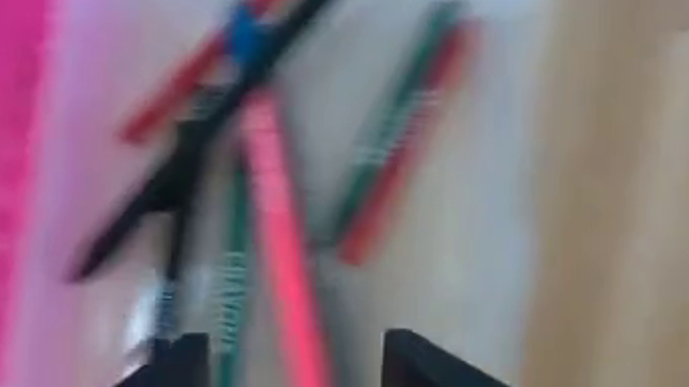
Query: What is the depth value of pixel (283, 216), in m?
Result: 0.199 m.
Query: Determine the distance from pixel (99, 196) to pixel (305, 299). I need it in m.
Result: 0.075 m.
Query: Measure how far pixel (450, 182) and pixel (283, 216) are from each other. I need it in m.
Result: 0.056 m.
